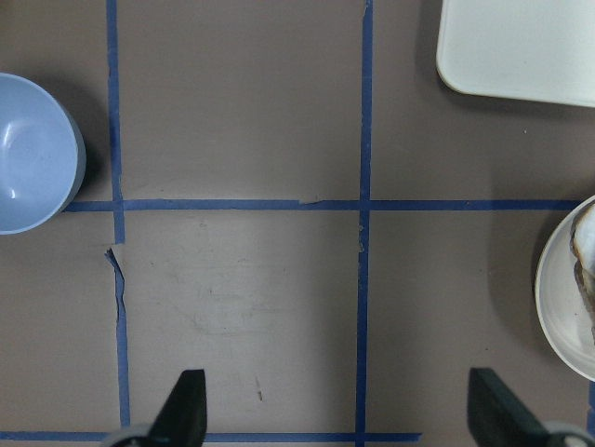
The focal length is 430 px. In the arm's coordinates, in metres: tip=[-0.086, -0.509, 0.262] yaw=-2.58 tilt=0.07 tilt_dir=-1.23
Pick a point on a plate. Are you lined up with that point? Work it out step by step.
Plate: at (558, 288)
Spot straight below the gripper: (310, 271)
Offset right in the picture ≈ 0.243 m
Offset up in the picture ≈ -0.022 m
Picture right, in the arm's axes = (cos(yaw), sin(yaw)) = (cos(-2.58), sin(-2.58)) = (-0.846, -0.533)
Picture up, in the arm's axes = (-sin(yaw), cos(yaw)) = (0.533, -0.846)
Move = offset right × picture right + offset up × picture up = 0.243 × (-0.846, -0.533) + (-0.022) × (0.533, -0.846) = (-0.217, -0.111) m
New position = tip + move = (-0.086, -0.509) + (-0.217, -0.111) = (-0.303, -0.620) m
Length of the move = √((-0.217)² + (-0.111)²) = 0.244 m
Lined up (within 0.02 m)? 0.244 ≥ 0.02, so no
